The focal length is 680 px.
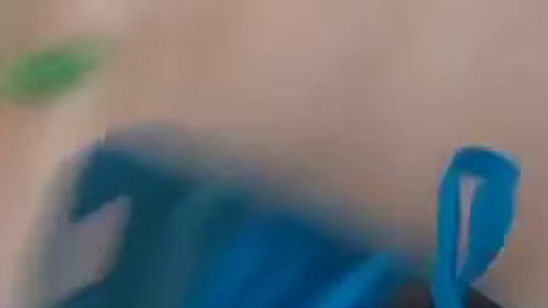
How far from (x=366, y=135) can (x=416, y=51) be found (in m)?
0.036

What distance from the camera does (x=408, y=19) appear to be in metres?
0.251

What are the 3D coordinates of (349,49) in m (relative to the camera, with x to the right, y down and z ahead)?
(0.029, -0.040, 0.261)

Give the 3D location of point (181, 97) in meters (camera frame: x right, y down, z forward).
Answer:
(-0.037, -0.023, 0.292)

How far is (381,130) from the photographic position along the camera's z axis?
25.2cm

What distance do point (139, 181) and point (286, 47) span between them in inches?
3.10

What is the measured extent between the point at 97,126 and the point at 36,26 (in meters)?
0.059

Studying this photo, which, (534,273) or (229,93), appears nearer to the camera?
(534,273)

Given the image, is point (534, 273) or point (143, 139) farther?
point (143, 139)

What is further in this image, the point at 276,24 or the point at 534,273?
the point at 276,24

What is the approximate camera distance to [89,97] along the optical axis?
0.314 meters

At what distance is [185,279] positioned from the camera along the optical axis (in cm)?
24.2

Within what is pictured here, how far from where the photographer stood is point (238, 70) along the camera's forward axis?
11.08 inches

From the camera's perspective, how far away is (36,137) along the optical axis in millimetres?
325

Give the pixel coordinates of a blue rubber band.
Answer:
[469,252]

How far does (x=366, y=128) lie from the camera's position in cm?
25.5

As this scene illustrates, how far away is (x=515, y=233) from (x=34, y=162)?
215 mm

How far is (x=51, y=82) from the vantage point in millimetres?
323
